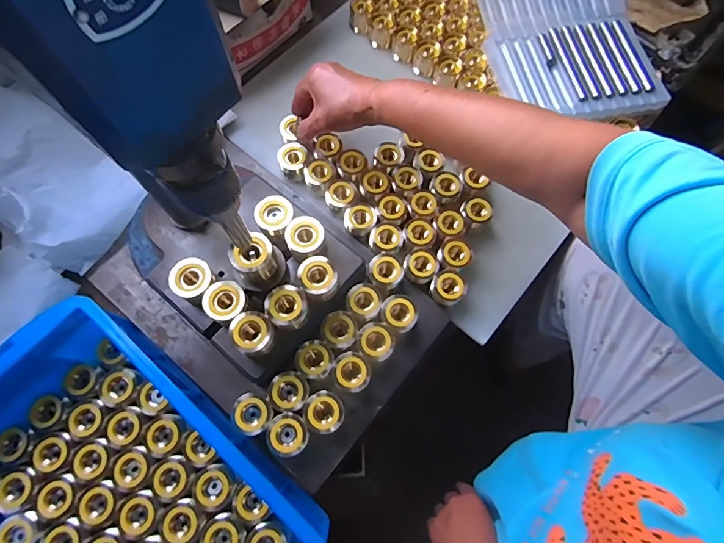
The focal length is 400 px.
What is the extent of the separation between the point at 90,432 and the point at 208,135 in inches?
14.60

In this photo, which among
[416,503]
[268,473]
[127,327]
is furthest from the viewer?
[416,503]

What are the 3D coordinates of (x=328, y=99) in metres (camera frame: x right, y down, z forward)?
(-0.037, -0.187, 0.436)

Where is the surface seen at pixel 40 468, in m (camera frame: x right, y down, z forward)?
(-0.319, 0.196, 0.397)

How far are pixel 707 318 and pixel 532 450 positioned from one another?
318 millimetres

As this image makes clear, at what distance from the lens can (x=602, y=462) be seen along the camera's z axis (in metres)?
0.331

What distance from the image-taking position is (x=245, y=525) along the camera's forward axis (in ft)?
1.282

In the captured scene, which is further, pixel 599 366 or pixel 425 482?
pixel 425 482

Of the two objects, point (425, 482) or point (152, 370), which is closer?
point (152, 370)

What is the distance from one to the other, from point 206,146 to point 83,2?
0.098 m

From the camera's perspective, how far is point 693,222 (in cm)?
23.7

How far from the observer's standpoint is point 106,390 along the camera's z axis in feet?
1.392

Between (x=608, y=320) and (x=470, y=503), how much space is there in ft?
0.899

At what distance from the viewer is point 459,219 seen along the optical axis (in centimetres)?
50.3

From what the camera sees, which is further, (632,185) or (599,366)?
(599,366)

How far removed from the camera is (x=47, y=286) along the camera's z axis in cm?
47.3

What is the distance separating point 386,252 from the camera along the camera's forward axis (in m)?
0.486

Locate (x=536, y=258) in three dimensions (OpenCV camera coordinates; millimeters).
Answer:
(228, -16, 521)

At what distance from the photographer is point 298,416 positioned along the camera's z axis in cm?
40.6

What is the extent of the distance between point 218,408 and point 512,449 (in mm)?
376

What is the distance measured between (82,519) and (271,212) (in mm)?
351

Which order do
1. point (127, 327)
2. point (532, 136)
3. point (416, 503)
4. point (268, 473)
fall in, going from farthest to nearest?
point (416, 503), point (127, 327), point (268, 473), point (532, 136)

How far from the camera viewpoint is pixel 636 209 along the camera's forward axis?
0.888 ft
